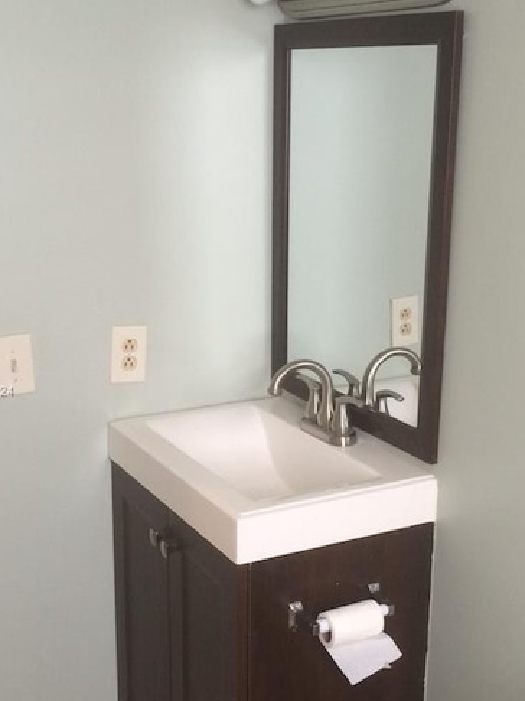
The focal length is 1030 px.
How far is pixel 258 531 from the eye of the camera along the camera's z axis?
5.71 feet

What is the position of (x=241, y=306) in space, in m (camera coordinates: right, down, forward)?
(-0.05, -0.10, 2.37)

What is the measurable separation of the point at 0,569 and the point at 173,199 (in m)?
0.89

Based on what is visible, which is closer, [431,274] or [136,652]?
[431,274]

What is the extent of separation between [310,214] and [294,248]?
0.30ft

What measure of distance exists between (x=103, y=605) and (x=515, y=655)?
3.35 feet

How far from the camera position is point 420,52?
6.02ft

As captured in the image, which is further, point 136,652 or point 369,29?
point 136,652

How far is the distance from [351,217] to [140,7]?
603 mm

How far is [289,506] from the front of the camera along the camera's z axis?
1766 millimetres

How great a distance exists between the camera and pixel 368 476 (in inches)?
76.0

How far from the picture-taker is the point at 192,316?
2.32m

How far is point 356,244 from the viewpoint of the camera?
6.94 ft

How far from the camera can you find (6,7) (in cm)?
201

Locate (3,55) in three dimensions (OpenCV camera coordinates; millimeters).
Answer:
(-500, -569, 2023)

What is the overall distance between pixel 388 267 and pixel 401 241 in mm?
72

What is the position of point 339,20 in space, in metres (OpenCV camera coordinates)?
(0.15, -0.65, 2.05)

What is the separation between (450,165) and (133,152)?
721 mm

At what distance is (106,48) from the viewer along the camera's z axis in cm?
211

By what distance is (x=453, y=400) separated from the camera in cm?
186
